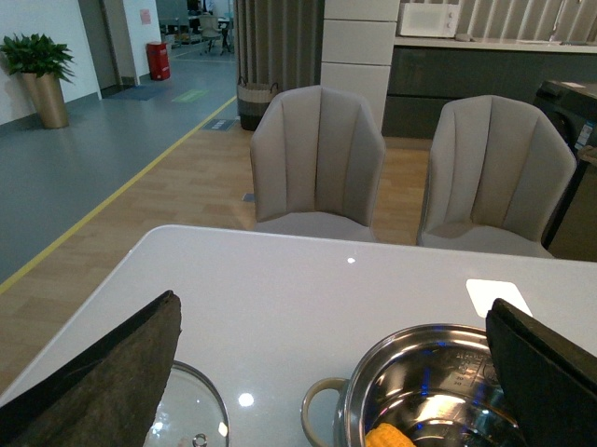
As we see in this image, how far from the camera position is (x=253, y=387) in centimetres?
49.1

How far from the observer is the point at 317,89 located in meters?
1.352

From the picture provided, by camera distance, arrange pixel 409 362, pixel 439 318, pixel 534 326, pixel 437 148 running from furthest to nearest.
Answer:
pixel 437 148, pixel 439 318, pixel 409 362, pixel 534 326

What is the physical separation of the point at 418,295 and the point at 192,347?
1.280 feet

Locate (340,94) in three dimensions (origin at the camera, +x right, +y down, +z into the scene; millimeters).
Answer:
(152, -480, 1331)

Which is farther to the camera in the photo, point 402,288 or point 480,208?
point 480,208

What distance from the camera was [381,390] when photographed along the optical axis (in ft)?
1.211

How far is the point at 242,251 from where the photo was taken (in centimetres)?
76.2

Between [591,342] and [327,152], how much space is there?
101.1 centimetres

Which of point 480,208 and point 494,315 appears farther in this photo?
point 480,208

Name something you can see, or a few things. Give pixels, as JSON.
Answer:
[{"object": "glass lid", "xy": [191, 424]}]

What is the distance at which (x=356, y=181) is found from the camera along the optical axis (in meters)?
1.389

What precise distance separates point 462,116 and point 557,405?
4.431 ft

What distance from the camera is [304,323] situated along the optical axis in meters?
0.597

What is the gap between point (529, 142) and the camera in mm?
1249

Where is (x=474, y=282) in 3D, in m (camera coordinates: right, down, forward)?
(0.331, 0.102, 0.692)

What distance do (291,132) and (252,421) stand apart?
3.592 ft

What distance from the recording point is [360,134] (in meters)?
1.315
